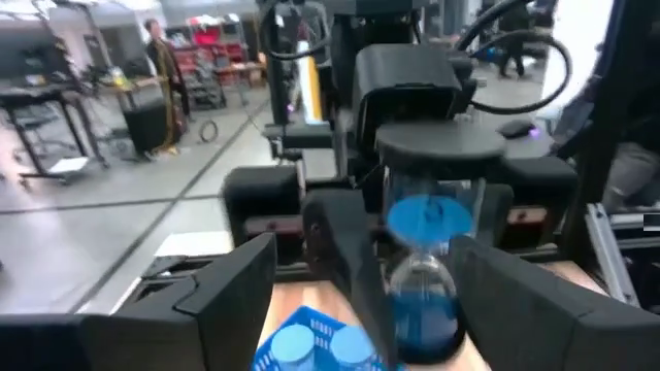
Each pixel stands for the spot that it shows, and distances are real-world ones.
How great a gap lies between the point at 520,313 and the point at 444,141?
0.08m

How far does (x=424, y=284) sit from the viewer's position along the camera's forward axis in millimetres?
146

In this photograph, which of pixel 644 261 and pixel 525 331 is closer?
pixel 525 331

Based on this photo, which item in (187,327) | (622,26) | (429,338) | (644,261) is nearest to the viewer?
(187,327)

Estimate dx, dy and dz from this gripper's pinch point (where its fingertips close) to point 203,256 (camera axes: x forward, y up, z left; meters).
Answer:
(0.517, -0.108, 0.253)

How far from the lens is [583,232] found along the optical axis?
52.6 centimetres

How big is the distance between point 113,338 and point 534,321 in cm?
7.4

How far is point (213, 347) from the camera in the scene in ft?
0.21

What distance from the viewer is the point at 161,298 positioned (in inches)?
2.50

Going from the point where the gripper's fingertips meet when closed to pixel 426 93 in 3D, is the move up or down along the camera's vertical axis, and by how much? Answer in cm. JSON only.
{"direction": "up", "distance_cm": 6.3}

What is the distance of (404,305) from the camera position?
149 millimetres

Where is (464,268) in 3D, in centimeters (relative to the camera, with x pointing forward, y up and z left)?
(9.5, -2.3, -3.8)

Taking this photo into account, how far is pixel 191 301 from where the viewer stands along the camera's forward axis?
63 millimetres

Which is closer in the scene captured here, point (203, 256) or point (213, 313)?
point (213, 313)

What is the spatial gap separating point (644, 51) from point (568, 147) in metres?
0.14

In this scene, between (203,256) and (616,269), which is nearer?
(616,269)

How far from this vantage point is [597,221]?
50.1 centimetres

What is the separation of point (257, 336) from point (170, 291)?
31 mm

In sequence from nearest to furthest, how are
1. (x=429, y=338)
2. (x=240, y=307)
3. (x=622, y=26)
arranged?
(x=240, y=307)
(x=429, y=338)
(x=622, y=26)

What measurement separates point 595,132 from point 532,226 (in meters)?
0.36

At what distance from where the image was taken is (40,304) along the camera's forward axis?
2.02 meters

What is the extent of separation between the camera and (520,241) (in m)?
0.21

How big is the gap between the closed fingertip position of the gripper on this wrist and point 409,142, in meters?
0.05

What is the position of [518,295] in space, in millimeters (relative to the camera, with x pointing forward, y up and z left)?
(73, -23, -41)

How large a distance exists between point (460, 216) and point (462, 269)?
1.83 inches

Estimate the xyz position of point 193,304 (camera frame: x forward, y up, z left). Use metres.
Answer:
(0.061, -0.021, 0.026)

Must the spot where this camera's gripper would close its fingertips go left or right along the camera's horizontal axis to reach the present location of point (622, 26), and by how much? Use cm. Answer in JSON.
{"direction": "right", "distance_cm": 32.5}
